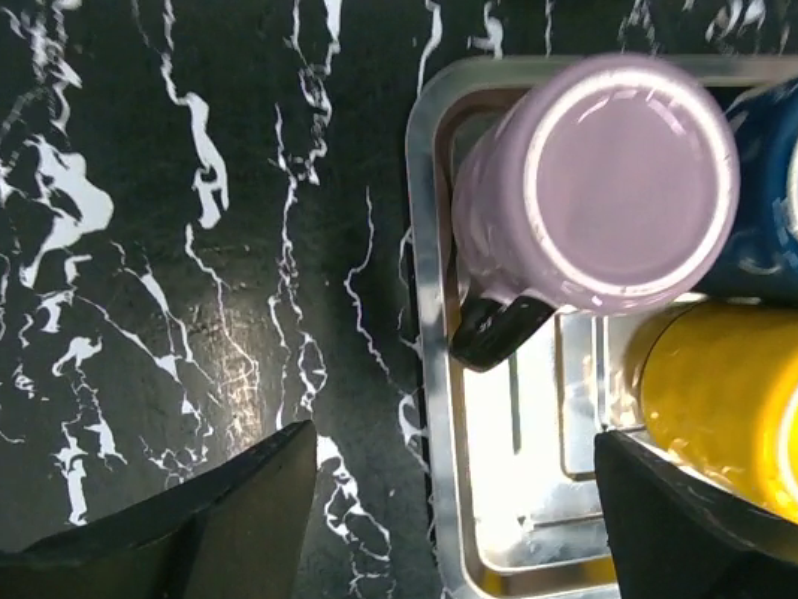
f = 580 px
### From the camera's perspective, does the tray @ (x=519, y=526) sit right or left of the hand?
right

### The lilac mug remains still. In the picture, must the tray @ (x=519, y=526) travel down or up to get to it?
up

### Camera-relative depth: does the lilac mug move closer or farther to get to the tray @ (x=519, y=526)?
farther

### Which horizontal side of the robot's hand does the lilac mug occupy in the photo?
right

